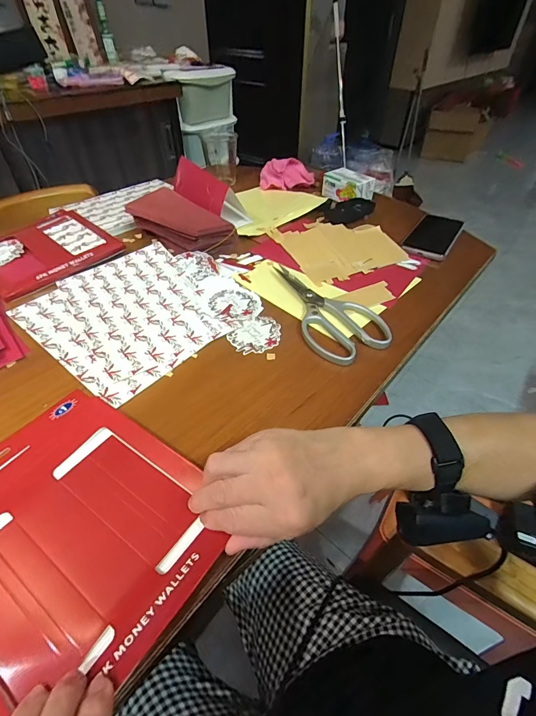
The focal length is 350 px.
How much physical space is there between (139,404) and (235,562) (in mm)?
185

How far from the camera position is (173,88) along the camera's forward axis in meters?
1.249

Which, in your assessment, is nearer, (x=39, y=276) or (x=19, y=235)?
(x=39, y=276)

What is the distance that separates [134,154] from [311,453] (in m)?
1.472

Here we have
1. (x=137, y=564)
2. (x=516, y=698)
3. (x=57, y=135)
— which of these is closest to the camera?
(x=516, y=698)

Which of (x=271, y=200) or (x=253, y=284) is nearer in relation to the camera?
(x=253, y=284)

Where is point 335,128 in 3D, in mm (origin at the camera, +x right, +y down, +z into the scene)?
(407, -1380, 2084)

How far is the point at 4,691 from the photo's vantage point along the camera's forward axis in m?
0.213

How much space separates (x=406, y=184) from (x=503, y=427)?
2174 millimetres

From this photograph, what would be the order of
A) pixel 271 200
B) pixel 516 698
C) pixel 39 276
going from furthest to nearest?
pixel 271 200 > pixel 39 276 > pixel 516 698

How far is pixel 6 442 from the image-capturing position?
33.6 centimetres

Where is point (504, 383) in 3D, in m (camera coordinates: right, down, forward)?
(0.831, 0.089, 1.215)

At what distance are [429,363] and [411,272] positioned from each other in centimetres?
89.3

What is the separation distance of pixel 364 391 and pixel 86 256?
0.472 meters

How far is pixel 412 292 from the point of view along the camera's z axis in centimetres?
51.7

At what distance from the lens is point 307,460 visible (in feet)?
0.870

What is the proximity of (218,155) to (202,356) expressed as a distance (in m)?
0.612

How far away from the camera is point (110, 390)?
14.91 inches

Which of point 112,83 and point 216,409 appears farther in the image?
point 112,83

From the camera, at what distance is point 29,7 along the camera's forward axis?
109.7 cm

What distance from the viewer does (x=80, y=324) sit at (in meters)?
0.457

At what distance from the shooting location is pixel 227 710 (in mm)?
427

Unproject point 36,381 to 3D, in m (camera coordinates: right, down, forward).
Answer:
(-0.261, 0.027, 0.391)
